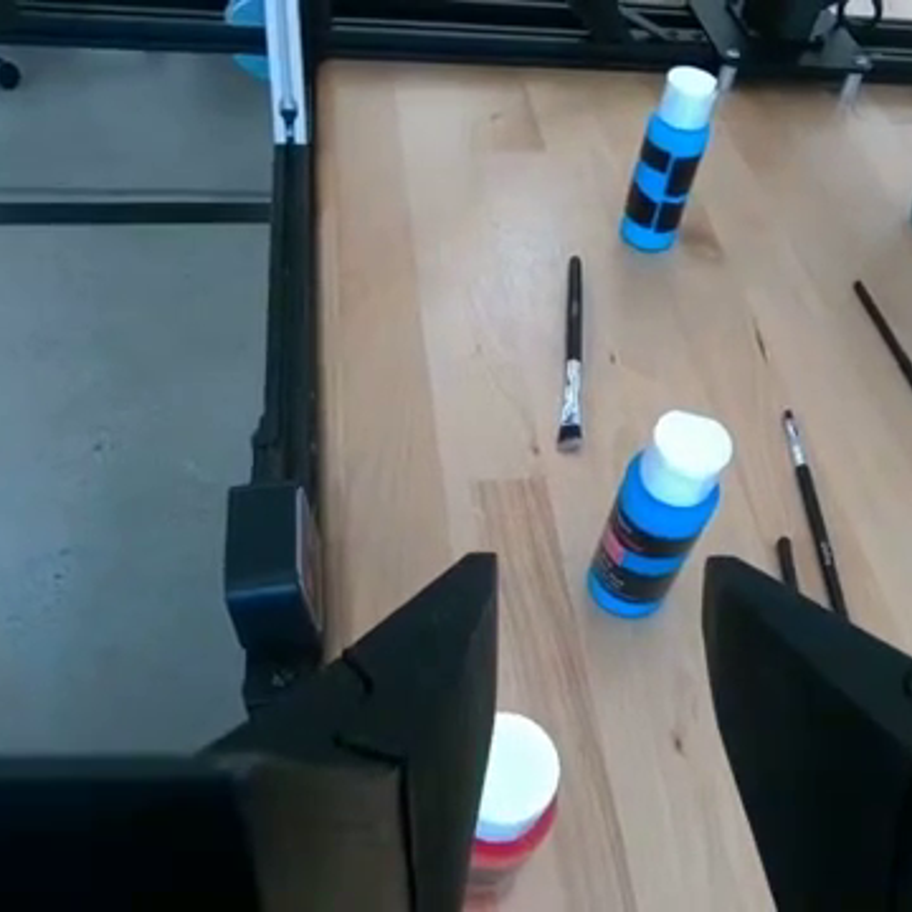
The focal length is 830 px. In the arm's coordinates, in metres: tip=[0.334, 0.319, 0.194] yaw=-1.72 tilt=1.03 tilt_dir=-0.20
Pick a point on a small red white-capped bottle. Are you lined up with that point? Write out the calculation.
Small red white-capped bottle: pixel (523, 761)
Where the gripper would land if lowered vertically: (535, 813)
Gap right in the picture: about -0.004 m
Gap up in the picture: about 0.011 m
Picture right, in the arm's axes = (cos(yaw), sin(yaw)) = (cos(-1.72), sin(-1.72)) = (-0.149, -0.989)
Picture up, in the arm's axes = (-sin(yaw), cos(yaw)) = (0.989, -0.149)
Move = gap right * picture right + gap up * picture up = -0.004 * (-0.149, -0.989) + 0.011 * (0.989, -0.149) = (0.011, 0.002) m
New position = tip + move = (0.334, 0.319) + (0.011, 0.002) = (0.345, 0.321) m
Length of the move = sqrt(0.011^2 + 0.002^2) = 0.011 m
Lined up (within 0.02 m)? 0.011 < 0.02, so yes
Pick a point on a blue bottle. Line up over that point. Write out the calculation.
Blue bottle: pixel (665, 507)
Where the gripper would land if lowered vertically: (535, 813)
Gap right in the picture: about 0.047 m
Gap up in the picture: about 0.106 m
Picture right, in the arm's axes = (cos(yaw), sin(yaw)) = (cos(-1.72), sin(-1.72)) = (-0.149, -0.989)
Picture up, in the arm's axes = (-sin(yaw), cos(yaw)) = (0.989, -0.149)
Move = gap right * picture right + gap up * picture up = 0.047 * (-0.149, -0.989) + 0.106 * (0.989, -0.149) = (0.098, -0.062) m
New position = tip + move = (0.334, 0.319) + (0.098, -0.062) = (0.432, 0.257) m
Length of the move = sqrt(0.098^2 + (-0.062)^2) = 0.116 m
Lined up before moving (within 0.02 m)? 0.116 >= 0.02, so no
